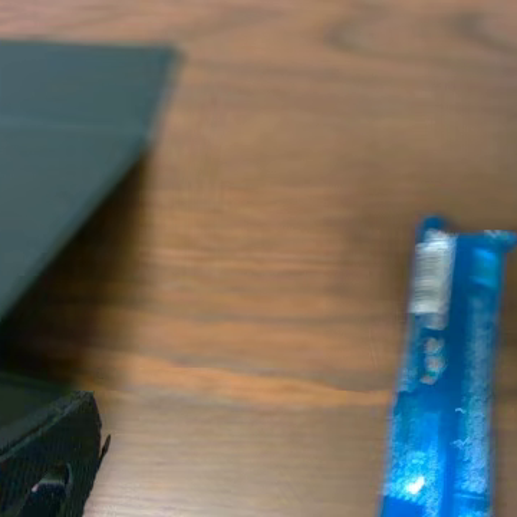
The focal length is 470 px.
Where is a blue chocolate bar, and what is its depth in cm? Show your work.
Location: (440, 450)
Edges: (402, 366), (492, 375)
Size in pixels = √((492 − 402)² + (375 − 366)²) = 90 px
Physical size ≈ 4.3 cm
Distance = focal length × physical size / size in pixels = 470 × 4.3 / 90 = 22.5 cm
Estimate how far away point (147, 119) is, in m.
0.32
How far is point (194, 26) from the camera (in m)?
0.35
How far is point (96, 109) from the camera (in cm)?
32.2
